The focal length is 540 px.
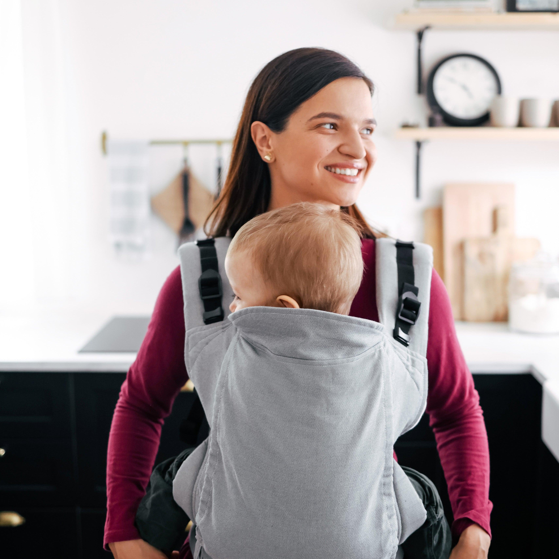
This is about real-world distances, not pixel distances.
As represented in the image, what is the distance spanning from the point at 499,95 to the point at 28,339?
191cm

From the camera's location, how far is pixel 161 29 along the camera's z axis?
2.04 metres

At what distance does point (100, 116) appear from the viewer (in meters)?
2.10

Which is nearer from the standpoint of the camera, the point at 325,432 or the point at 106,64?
the point at 325,432

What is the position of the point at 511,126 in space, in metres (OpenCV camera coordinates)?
(0.84, -0.55, 1.94)

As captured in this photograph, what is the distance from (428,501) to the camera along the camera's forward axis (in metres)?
0.85

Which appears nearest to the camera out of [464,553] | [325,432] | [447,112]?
[325,432]

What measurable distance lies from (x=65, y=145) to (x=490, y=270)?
1699 millimetres

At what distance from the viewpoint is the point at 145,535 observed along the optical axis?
89 centimetres

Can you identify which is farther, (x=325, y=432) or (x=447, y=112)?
(x=447, y=112)

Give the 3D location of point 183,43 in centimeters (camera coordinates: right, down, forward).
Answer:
(-36, -90, 205)

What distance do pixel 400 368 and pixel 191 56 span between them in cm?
167

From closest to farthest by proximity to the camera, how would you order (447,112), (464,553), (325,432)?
1. (325,432)
2. (464,553)
3. (447,112)

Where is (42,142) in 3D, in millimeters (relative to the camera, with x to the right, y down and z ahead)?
(-901, -522, 2055)

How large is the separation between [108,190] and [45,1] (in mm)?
712

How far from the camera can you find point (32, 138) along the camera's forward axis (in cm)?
204

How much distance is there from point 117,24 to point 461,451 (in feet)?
6.28

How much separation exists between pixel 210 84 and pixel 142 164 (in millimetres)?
405

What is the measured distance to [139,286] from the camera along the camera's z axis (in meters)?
2.22

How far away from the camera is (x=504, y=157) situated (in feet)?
6.93

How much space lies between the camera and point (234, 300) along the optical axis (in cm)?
83

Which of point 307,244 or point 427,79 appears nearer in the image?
point 307,244

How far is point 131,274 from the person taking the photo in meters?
2.21
